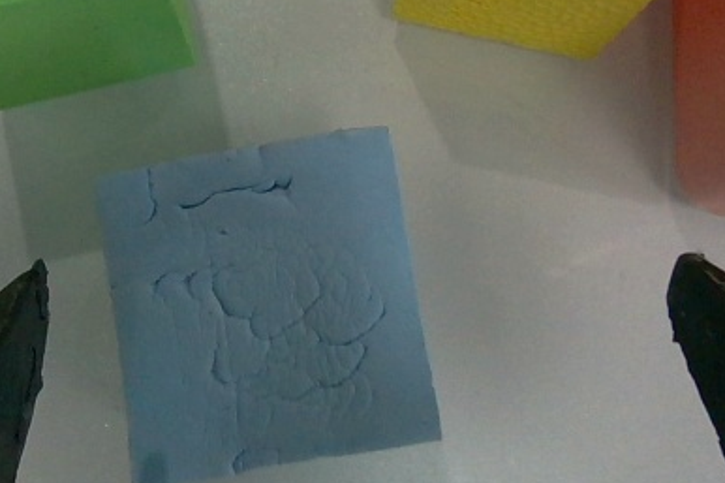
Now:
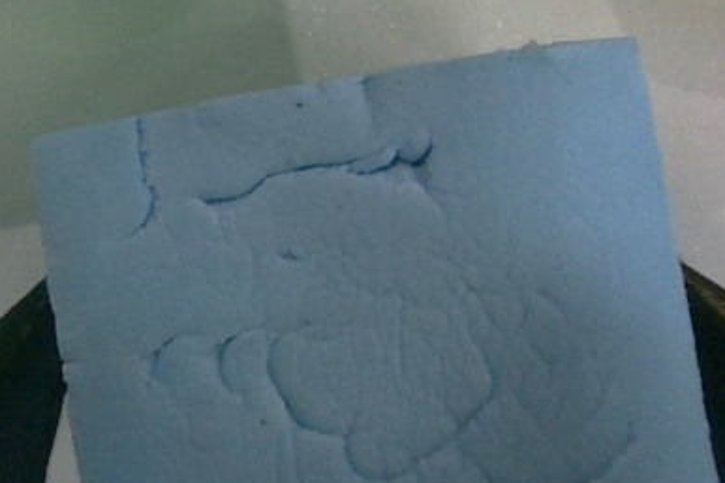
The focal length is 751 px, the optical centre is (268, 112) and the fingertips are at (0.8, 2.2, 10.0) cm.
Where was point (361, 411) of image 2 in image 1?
[257, 306]
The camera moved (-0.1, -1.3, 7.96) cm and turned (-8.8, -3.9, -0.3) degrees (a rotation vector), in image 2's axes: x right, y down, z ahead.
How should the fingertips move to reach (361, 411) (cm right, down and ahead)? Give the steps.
Same point in image 1: (257, 306)
Lens distortion: small
Corrected for the turn = (257, 306) rotated by (8.8, 3.9, 0.3) degrees = (307, 187)
Parallax in y = 187 − 411 = -224 px
Pixels from centre = 187 − 112 = 75 px
Depth = (focal length × move down − pixels from centre × move ahead) ÷ parallax = (751 × (-1.3) − 75 × 7.96) ÷ (-224) = (-976.3 − 597) ÷ (-224) = -1573.3 ÷ (-224) = 7.0 cm
Right of the camera = (x − centre x) × depth ÷ focal length = (361 − 268) × 7.0 ÷ 751 = 0.9 cm
Down from the camera = (y − centre y) × depth ÷ focal length = (411 − 112) × 7.0 ÷ 751 = 2.8 cm
Offset = (right, down, depth) − fingertips = (0.9, 2.8, 7.0) − (0.8, 2.2, 10.0) = (0.1, 0.6, -3.0) cm
Between the fingers? maybe
